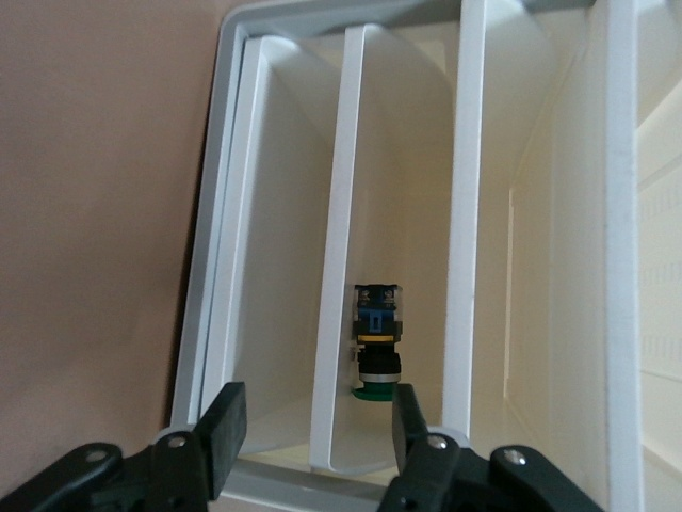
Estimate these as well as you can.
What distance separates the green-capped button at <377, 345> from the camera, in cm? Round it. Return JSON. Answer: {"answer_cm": 28}
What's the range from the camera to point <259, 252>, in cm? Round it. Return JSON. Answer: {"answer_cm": 28}
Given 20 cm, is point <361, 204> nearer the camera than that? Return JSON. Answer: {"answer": false}
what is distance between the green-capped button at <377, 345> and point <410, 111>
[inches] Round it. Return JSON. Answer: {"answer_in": 7}
